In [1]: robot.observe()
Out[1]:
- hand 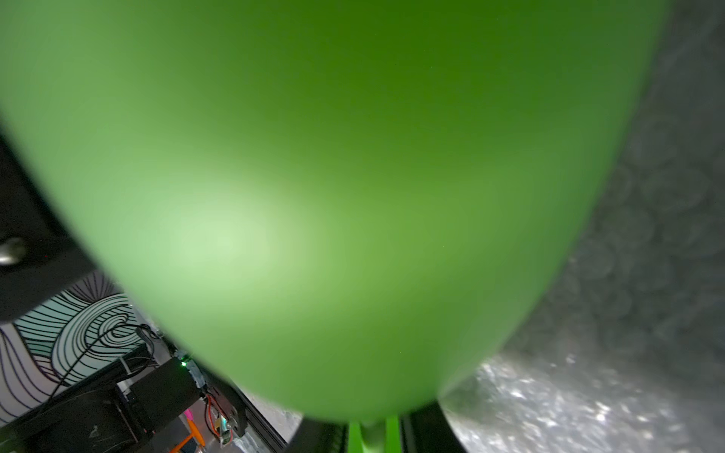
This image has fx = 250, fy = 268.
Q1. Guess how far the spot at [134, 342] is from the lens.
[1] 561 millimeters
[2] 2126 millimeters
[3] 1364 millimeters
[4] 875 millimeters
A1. [1] 561 millimeters

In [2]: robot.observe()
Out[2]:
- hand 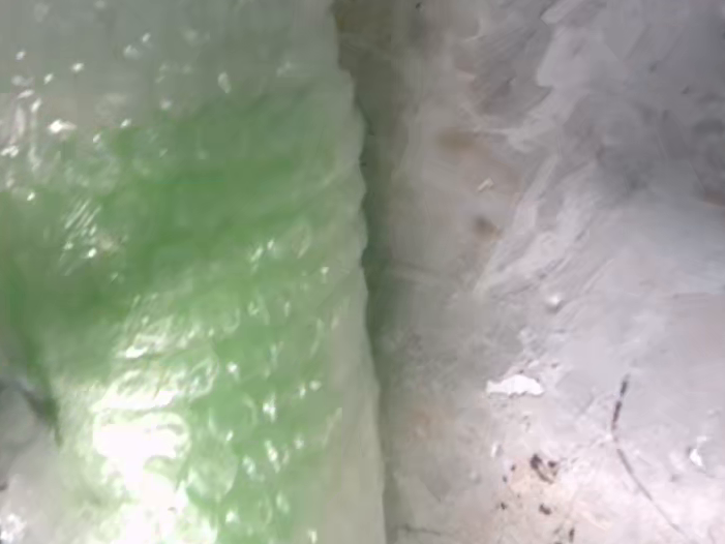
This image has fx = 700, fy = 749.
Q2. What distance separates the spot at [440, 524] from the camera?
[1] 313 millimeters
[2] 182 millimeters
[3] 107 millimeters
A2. [2] 182 millimeters

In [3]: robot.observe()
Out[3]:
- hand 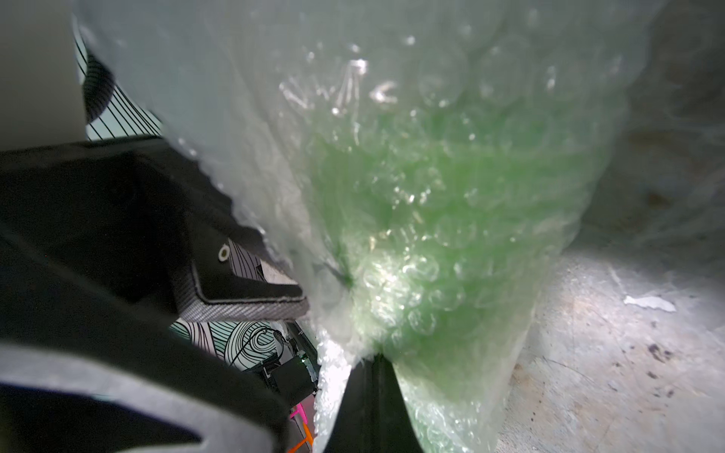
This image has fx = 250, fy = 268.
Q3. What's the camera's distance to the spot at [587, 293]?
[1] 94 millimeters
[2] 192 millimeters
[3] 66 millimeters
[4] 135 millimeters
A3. [1] 94 millimeters

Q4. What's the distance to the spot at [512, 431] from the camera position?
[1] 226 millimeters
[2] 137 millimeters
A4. [2] 137 millimeters

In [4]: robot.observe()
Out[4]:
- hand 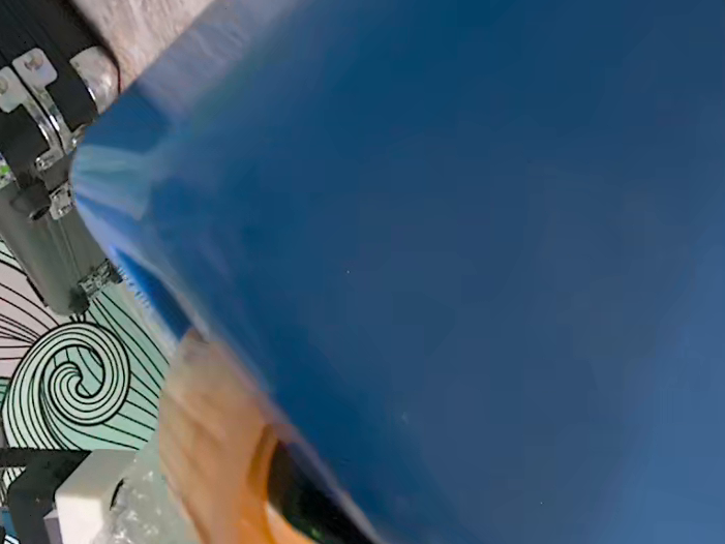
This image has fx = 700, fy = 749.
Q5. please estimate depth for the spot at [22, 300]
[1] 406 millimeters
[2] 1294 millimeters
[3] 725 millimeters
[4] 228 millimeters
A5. [3] 725 millimeters

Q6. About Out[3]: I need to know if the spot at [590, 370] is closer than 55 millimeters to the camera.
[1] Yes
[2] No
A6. [2] No

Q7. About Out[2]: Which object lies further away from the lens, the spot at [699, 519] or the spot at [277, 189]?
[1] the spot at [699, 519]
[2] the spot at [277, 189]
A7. [1] the spot at [699, 519]

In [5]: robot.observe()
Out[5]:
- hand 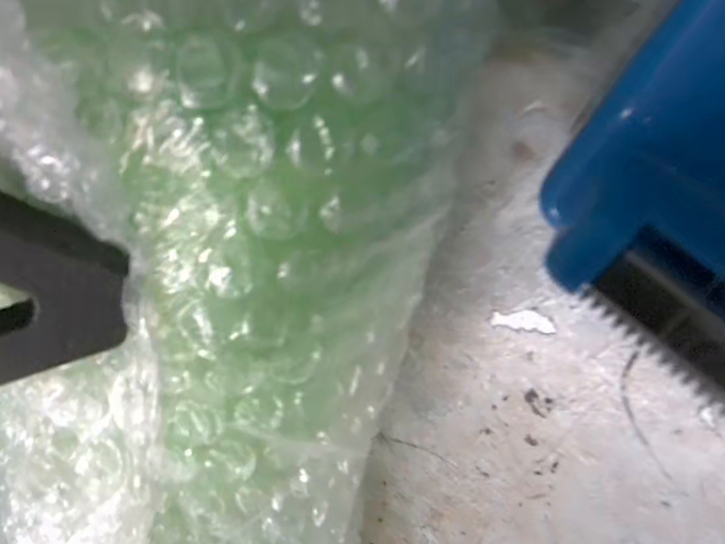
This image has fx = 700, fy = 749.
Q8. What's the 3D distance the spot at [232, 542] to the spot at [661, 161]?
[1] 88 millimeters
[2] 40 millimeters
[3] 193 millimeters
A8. [1] 88 millimeters

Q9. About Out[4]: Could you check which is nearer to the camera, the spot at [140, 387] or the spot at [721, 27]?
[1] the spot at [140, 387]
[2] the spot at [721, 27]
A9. [2] the spot at [721, 27]

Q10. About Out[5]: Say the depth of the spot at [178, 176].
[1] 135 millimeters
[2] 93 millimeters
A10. [2] 93 millimeters

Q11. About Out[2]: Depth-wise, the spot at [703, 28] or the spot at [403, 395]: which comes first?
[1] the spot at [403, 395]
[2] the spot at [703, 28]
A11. [2] the spot at [703, 28]

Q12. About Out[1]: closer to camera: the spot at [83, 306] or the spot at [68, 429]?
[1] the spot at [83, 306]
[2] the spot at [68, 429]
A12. [2] the spot at [68, 429]

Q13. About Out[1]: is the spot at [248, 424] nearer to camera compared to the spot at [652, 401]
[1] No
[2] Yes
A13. [1] No

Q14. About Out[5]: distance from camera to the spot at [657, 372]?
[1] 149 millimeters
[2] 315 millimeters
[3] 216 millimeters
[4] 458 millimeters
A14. [1] 149 millimeters

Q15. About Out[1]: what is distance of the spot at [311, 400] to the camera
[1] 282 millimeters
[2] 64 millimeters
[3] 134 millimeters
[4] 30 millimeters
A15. [2] 64 millimeters

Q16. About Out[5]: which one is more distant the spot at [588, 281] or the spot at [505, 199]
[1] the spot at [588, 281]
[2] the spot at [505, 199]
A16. [2] the spot at [505, 199]

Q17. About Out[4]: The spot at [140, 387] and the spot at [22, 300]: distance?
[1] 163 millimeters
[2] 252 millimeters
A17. [1] 163 millimeters

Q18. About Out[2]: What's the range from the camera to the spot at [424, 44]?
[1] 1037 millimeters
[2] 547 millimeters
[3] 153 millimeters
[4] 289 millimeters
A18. [3] 153 millimeters

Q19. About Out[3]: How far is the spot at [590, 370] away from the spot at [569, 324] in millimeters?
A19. 18 millimeters.

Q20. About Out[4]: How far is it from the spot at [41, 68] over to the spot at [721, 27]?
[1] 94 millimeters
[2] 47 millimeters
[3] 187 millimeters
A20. [3] 187 millimeters

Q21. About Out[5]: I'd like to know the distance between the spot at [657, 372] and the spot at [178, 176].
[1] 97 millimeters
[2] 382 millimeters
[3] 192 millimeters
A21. [1] 97 millimeters

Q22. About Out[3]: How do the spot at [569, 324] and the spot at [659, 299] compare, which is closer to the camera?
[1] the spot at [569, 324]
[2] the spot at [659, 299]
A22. [2] the spot at [659, 299]

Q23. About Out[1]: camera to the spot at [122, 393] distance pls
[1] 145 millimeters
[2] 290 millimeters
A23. [2] 290 millimeters

